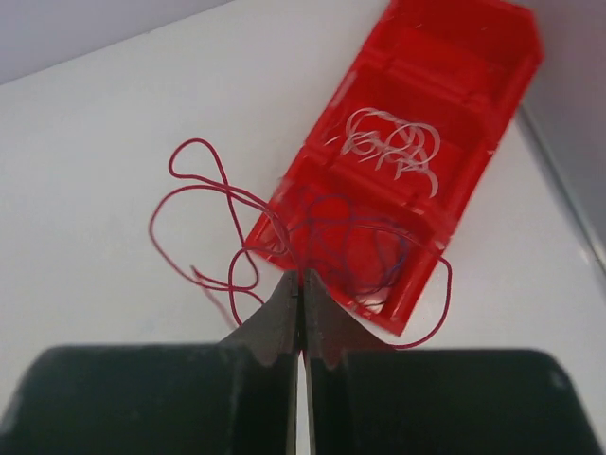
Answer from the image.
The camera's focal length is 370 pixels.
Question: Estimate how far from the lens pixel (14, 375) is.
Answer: I'd estimate 43.5 cm.

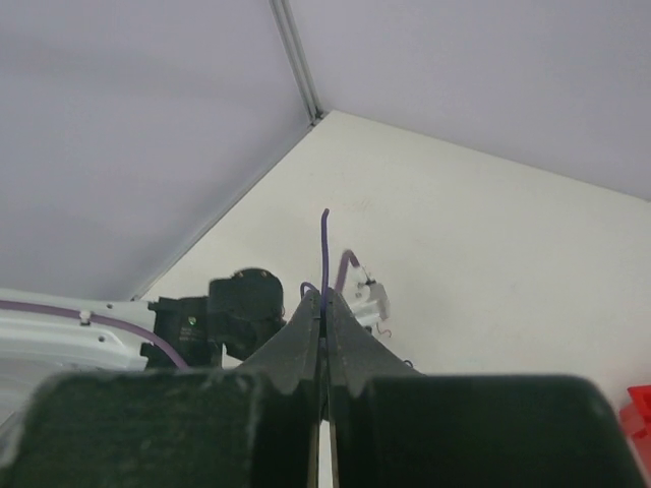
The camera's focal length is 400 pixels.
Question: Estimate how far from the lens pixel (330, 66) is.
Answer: I'd estimate 90.7 cm.

